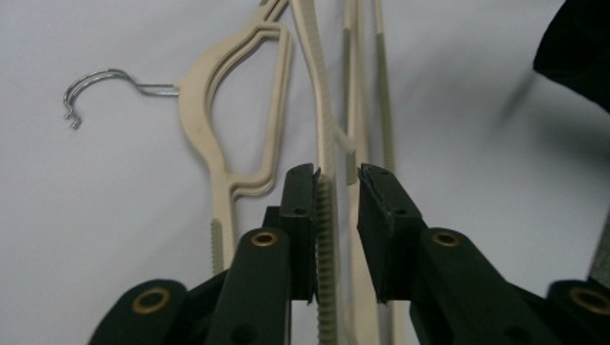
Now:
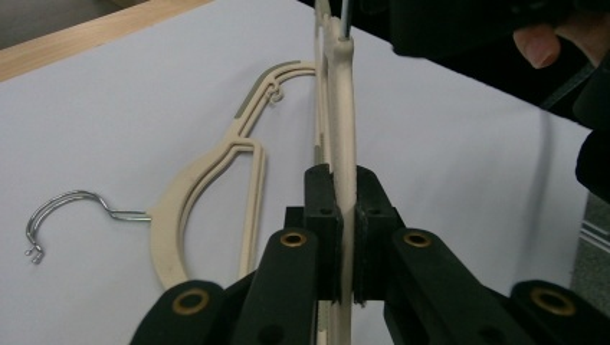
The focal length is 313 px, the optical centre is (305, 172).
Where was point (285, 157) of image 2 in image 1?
hidden
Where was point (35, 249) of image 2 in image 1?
[72, 115]
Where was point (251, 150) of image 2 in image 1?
[277, 35]
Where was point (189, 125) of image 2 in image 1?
[213, 15]
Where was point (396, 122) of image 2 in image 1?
[432, 11]
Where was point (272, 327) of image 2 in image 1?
on the gripper
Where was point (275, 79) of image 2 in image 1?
out of view
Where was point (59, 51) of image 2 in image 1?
out of view
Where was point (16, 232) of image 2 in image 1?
[55, 103]
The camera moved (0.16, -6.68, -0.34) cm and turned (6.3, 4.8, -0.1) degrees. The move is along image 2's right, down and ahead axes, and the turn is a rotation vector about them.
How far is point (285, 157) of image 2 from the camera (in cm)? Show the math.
Match in image 1: hidden, so can't triangulate
Depth by eye ≈ 27.7 cm
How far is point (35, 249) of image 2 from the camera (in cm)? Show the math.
Match in image 1: (72, 115)
Lens distortion: small
Without the rotation = (72, 115) rotated by (-6.3, -4.8, 0.1) degrees = (32, 147)
Disparity in y = 147 − 249 = -102 px
Pixels from centre = 147 − 172 = -25 px
Depth = (focal length × move down − pixels from centre × move ahead) ÷ disparity = (313 × (-6.68) − (-25) × (-0.34)) ÷ (-102) = (-2090.84 − 8.5) ÷ (-102) = -2099.34 ÷ (-102) = 20.6 cm
